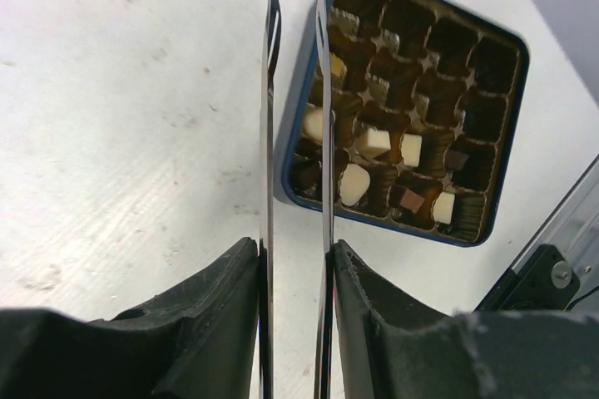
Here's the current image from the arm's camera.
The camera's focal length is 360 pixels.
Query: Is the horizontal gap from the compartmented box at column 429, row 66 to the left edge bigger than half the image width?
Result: yes
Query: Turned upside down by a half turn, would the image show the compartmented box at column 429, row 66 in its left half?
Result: yes
